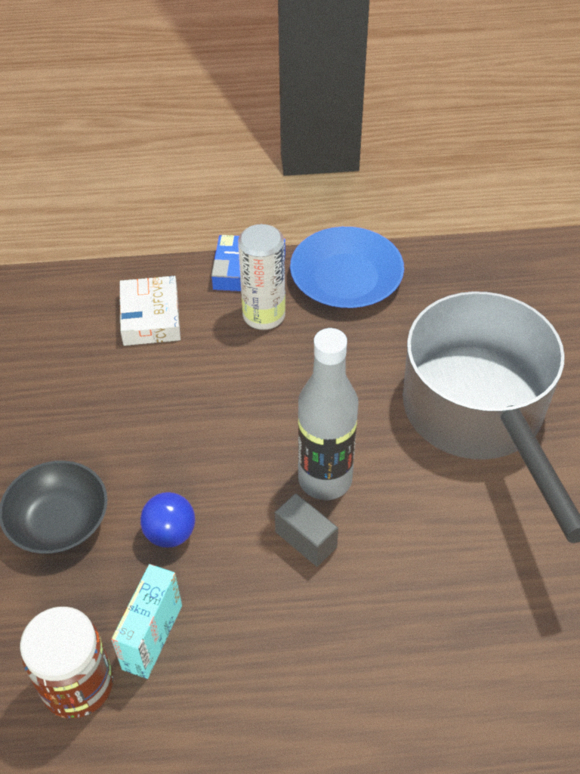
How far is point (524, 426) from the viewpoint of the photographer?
101.7 centimetres

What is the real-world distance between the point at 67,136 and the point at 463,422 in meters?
1.876

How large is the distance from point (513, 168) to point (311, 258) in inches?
55.28

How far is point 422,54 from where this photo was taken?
2.839 m

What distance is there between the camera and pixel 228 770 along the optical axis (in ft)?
2.970

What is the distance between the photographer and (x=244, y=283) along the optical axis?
1.179 metres

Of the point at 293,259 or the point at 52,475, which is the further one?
the point at 293,259

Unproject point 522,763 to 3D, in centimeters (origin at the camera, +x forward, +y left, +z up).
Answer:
(90.8, -21.3, -34.3)

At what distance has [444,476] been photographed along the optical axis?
43.25 inches

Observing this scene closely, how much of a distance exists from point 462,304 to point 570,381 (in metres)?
0.163

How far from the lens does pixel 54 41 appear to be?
9.482 feet

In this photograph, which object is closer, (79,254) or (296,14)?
(296,14)

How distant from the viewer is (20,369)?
47.11 inches

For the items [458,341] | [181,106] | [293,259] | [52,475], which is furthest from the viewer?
[181,106]

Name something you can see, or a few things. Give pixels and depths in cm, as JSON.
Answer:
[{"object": "can", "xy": [262, 276], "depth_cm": 115.4}, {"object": "box", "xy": [147, 621], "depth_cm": 91.8}]

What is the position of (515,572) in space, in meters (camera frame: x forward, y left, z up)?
(1.026, -0.233, -0.192)

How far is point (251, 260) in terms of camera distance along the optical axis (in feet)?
3.728

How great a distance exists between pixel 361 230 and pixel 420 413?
1.039 ft
